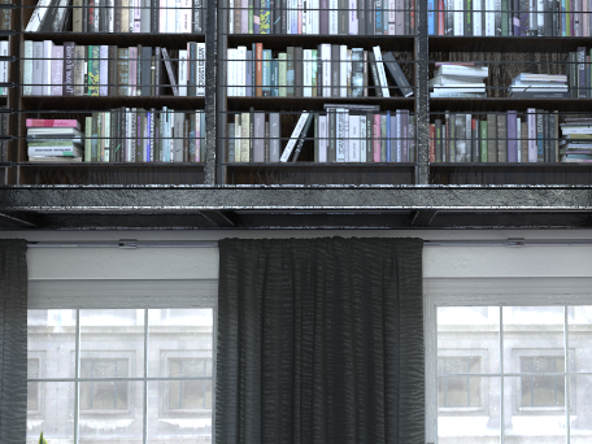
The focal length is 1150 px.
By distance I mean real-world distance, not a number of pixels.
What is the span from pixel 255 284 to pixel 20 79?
1.37m

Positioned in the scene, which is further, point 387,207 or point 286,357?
point 286,357

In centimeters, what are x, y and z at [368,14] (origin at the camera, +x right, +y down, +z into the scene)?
(33, -94, 525)

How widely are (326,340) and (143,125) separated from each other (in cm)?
127

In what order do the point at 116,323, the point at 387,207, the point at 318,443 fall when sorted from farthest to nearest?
the point at 116,323 → the point at 318,443 → the point at 387,207

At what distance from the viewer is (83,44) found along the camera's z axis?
547 centimetres

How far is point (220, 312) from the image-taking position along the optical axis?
535 centimetres

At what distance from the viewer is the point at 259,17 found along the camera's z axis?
5261 millimetres

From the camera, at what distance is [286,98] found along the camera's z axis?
5.20m

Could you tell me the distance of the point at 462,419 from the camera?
5451 millimetres

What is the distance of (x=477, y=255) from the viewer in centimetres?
538

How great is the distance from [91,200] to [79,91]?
2.93 feet

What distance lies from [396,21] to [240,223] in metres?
1.18

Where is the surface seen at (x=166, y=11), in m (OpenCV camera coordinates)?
(-0.57, -0.95, 5.30)

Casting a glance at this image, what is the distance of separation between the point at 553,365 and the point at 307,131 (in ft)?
5.37

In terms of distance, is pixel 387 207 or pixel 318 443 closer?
pixel 387 207

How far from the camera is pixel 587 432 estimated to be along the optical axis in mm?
5410

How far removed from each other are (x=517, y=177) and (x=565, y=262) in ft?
1.53

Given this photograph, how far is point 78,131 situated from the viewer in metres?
5.32

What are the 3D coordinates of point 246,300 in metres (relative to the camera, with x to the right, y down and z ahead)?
(-0.22, 0.36, 5.29)

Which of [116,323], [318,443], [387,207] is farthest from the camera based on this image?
[116,323]

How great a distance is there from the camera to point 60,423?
555cm

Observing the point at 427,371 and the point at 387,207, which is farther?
the point at 427,371
